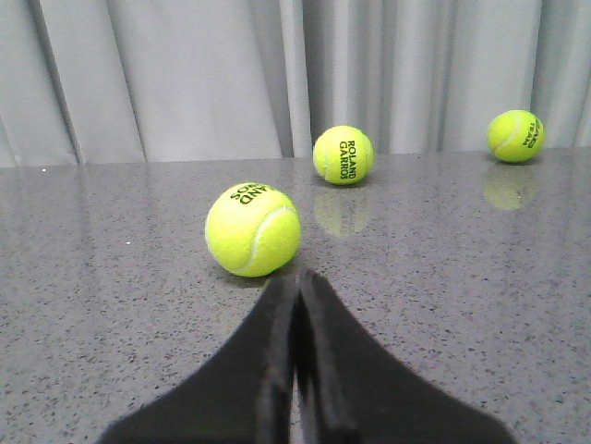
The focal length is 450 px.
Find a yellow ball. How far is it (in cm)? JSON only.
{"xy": [253, 221], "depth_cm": 30.2}
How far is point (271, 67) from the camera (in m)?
0.627
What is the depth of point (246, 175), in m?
0.593
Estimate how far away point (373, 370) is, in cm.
7.2
